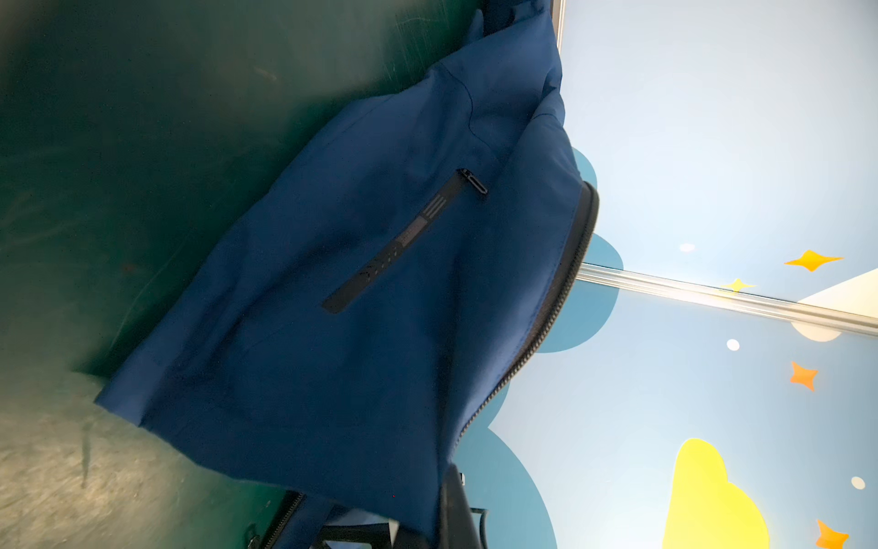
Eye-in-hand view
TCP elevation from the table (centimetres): 13.4
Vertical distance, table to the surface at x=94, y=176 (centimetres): 0.0
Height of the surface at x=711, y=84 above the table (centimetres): 27.2
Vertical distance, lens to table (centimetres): 15.7
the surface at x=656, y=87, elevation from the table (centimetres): 21.5
